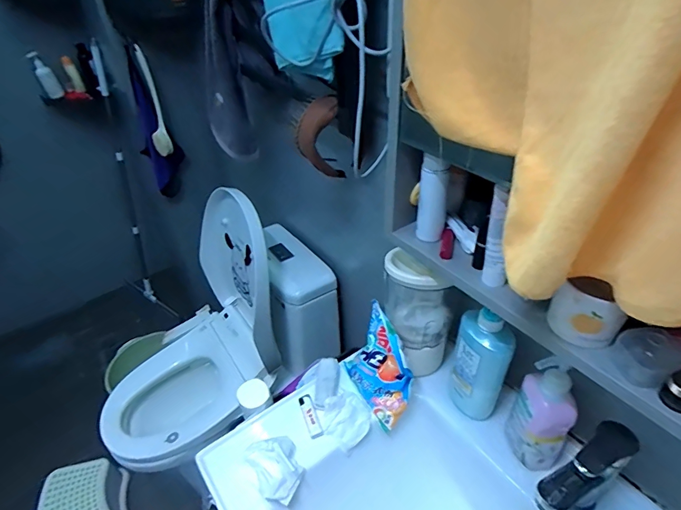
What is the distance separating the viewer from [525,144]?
359 mm

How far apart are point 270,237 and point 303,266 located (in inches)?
5.56

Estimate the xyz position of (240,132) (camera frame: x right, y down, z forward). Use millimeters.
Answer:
(-255, -311, 1038)

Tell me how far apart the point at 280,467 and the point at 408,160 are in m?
0.501

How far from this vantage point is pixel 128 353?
5.735 ft

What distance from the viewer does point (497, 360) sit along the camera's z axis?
60.7cm

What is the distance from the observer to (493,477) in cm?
69.2

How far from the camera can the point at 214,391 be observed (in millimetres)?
1351

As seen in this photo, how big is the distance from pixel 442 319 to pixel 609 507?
1.145ft

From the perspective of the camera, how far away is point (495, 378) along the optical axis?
627 mm

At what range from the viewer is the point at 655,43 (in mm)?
235

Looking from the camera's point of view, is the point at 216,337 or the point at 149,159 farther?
the point at 149,159

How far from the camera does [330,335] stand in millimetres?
1203

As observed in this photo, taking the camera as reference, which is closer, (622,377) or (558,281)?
(558,281)

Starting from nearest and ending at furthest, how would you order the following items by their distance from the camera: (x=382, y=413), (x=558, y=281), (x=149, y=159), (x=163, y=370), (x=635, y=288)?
1. (x=635, y=288)
2. (x=558, y=281)
3. (x=382, y=413)
4. (x=163, y=370)
5. (x=149, y=159)

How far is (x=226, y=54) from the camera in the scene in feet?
3.018

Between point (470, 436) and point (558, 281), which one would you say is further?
point (470, 436)

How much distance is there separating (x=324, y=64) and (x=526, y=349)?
1.833 feet

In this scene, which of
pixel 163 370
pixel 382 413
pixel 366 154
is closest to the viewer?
pixel 382 413

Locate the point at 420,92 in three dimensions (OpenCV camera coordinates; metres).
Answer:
(0.084, -0.169, 0.427)

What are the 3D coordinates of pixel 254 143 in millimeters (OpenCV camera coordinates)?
(-223, -292, 1069)

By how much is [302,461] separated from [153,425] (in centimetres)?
87.4

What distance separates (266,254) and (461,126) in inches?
27.81
